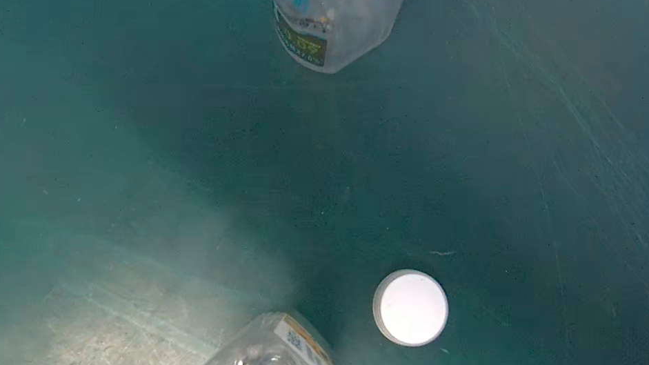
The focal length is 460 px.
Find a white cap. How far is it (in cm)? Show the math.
Position in the image: (409, 296)
Edge pixels: (373, 308), (447, 308)
Apparent size = 447 - 373 = 74 px
Actual size ≈ 4.2 cm
Distance = focal length × actual size / apparent size = 460 × 4.2 / 74 = 26.1 cm
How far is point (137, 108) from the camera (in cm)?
28.9
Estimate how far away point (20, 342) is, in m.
0.28
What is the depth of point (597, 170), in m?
0.28
